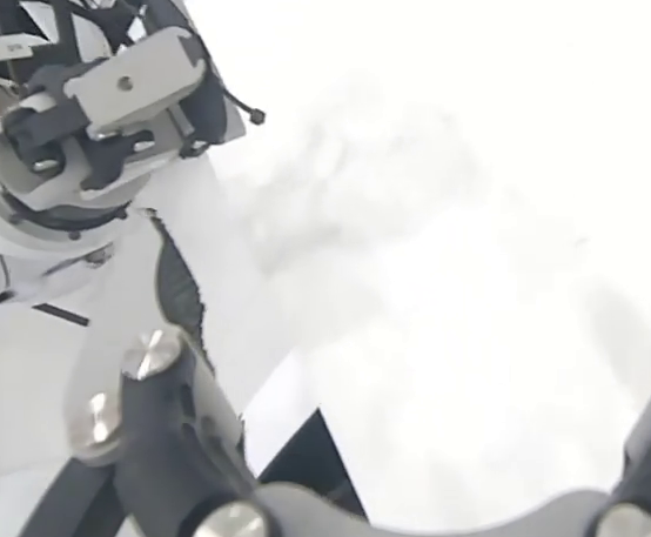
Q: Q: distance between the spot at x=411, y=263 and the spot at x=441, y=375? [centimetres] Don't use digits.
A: Seven centimetres
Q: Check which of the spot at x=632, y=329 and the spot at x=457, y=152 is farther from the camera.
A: The spot at x=457, y=152
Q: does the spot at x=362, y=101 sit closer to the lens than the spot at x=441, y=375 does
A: No
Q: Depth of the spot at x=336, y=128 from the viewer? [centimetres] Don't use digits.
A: Thirty-nine centimetres
